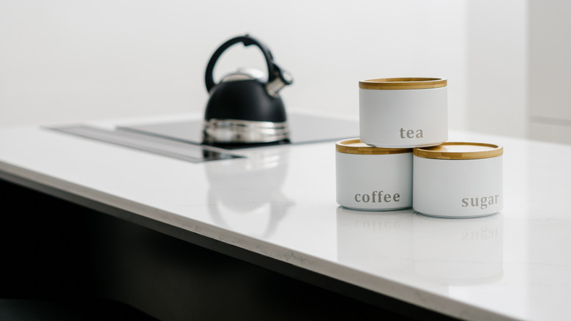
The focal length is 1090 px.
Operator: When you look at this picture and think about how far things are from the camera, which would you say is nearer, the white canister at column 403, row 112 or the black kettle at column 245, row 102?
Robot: white canister
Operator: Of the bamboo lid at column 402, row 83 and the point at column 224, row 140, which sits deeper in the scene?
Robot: point at column 224, row 140
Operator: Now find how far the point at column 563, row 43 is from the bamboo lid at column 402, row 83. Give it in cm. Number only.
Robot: 176.7
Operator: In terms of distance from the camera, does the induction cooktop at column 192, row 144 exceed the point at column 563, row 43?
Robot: No
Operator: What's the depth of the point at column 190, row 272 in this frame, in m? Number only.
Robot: 1.768
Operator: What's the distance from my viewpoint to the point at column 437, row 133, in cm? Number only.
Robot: 152.1
